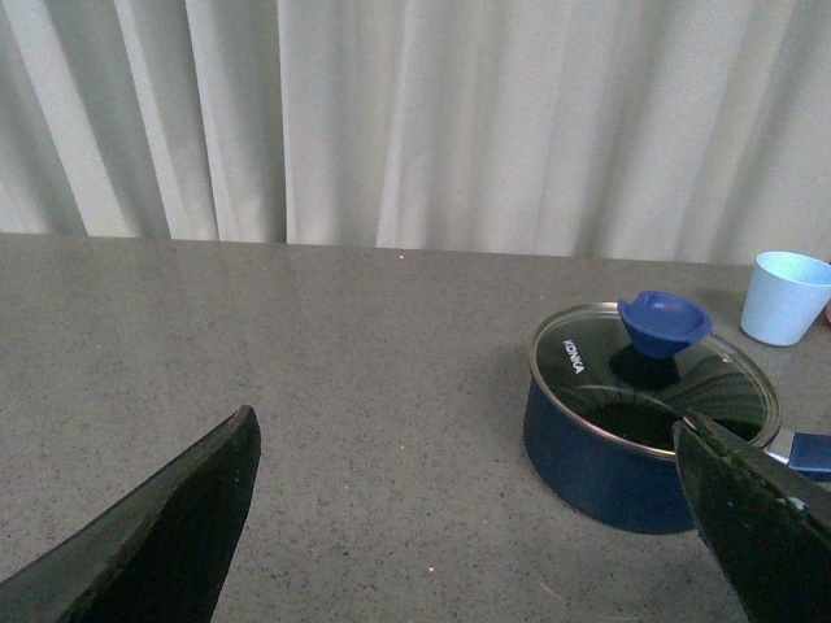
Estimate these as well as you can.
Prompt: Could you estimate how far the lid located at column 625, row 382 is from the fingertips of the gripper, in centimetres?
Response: 29.0 centimetres.

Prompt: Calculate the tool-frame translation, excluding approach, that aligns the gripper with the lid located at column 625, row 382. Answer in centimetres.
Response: Right by 13.7 centimetres and down by 14.7 centimetres.

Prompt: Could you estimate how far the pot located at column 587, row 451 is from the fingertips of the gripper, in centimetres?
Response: 25.7 centimetres.

